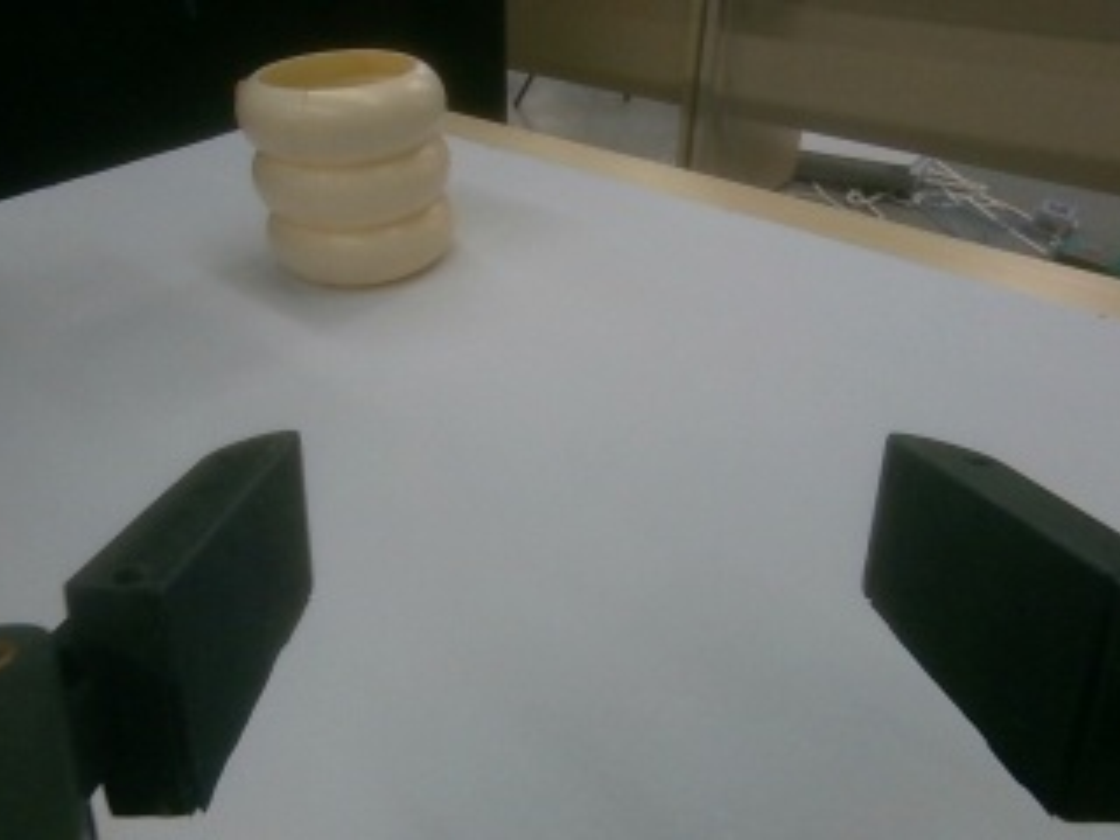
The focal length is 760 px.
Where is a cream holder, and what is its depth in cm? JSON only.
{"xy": [341, 110], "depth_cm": 33.9}
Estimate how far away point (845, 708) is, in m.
0.204
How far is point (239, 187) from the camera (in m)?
0.517
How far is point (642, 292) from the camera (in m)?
0.386
